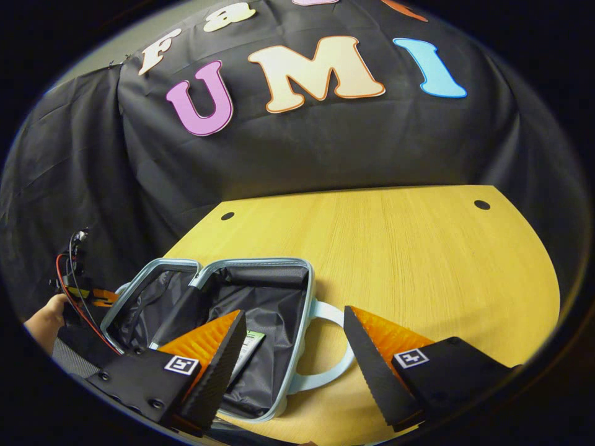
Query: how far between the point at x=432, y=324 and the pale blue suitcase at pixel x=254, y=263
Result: 13.3 in
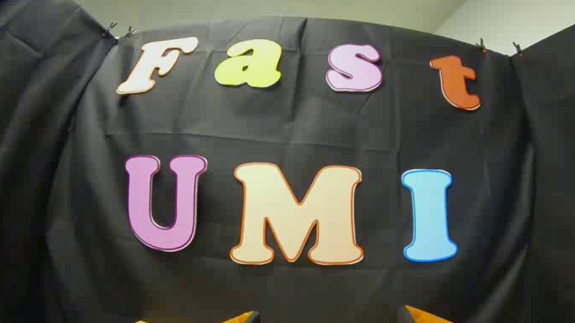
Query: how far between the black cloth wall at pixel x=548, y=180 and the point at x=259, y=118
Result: 36.5 in
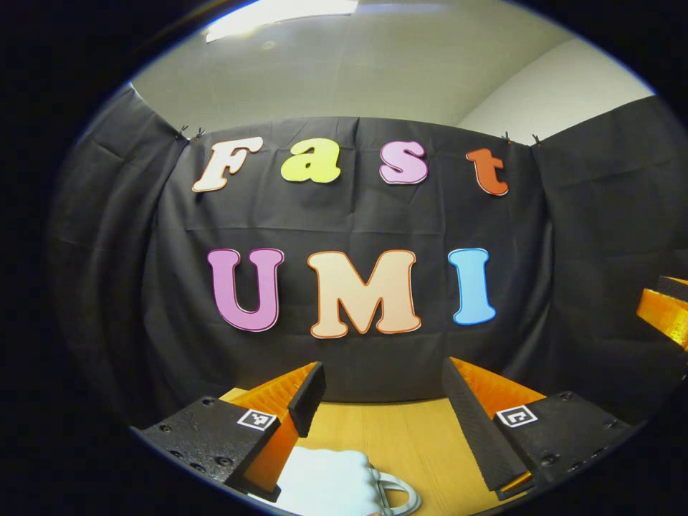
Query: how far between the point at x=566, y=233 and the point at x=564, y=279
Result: 8.6 in
